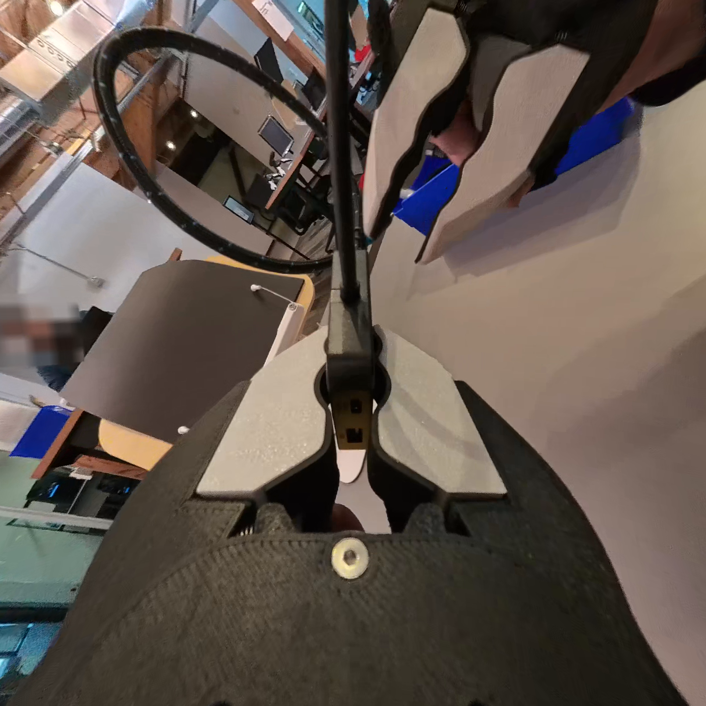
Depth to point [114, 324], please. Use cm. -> 56.1cm
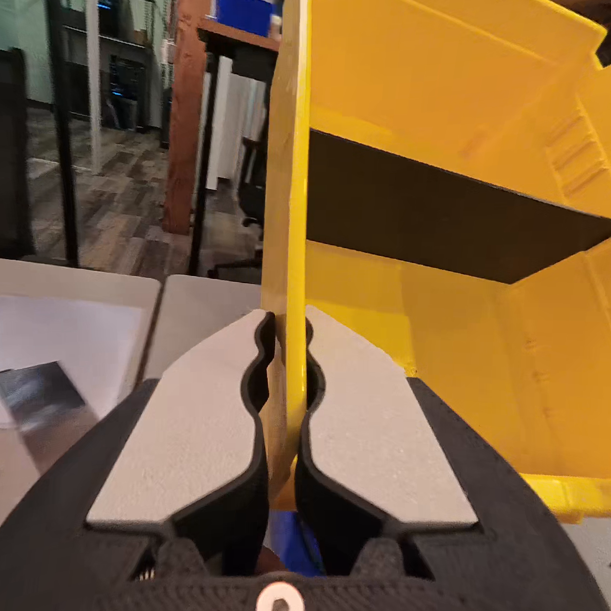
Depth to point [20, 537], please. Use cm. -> 5.5cm
